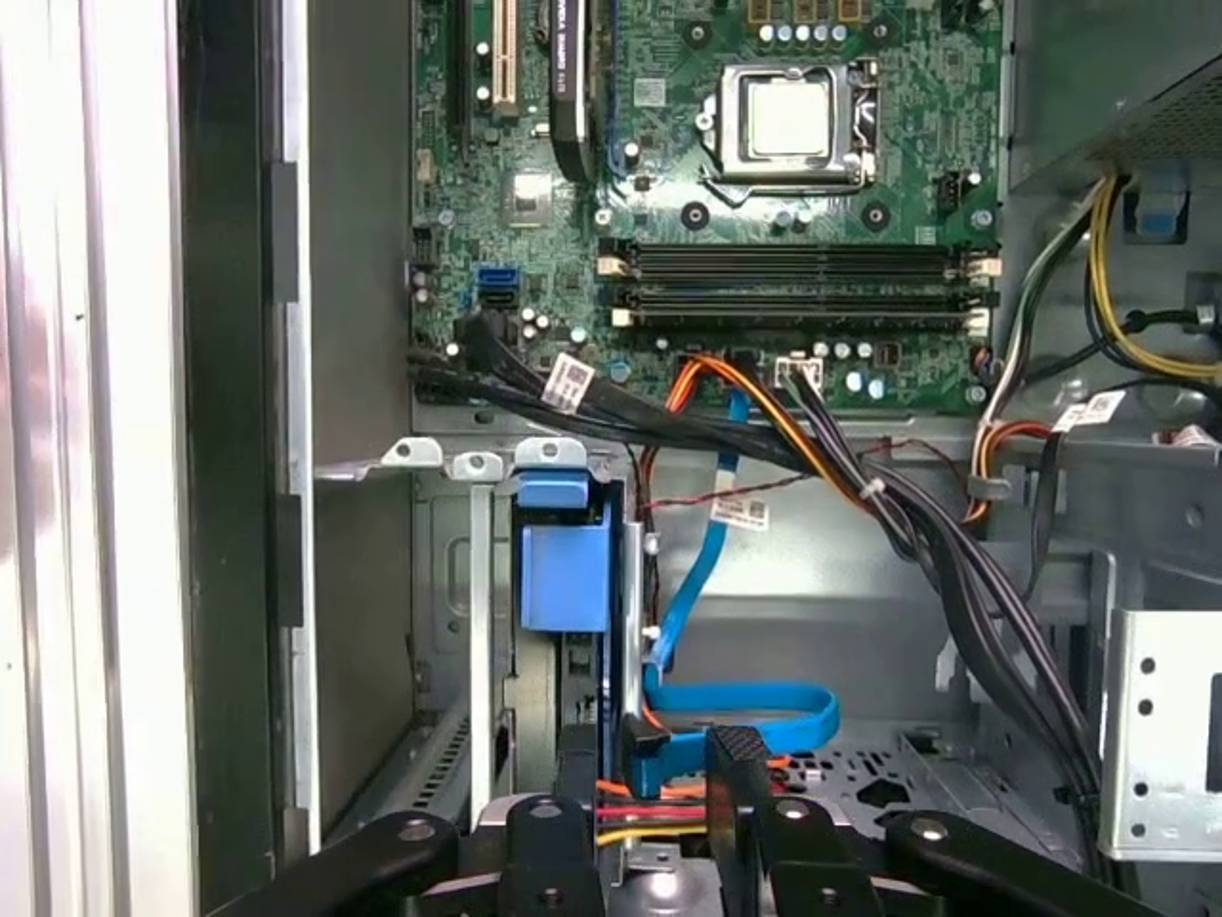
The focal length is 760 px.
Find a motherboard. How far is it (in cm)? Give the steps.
Position in the image: (655, 182)
Opposite edges: (411, 202), (997, 207)
Size in pixels = √((997 − 411)² + (207 − 202)²) = 586 px
Actual size ≈ 24.7 cm
Distance = focal length × actual size ÷ size in pixels = 760 × 24.7 ÷ 586 = 32.0 cm
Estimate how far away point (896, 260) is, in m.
0.310
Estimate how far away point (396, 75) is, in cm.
30.3
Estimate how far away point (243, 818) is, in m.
0.177
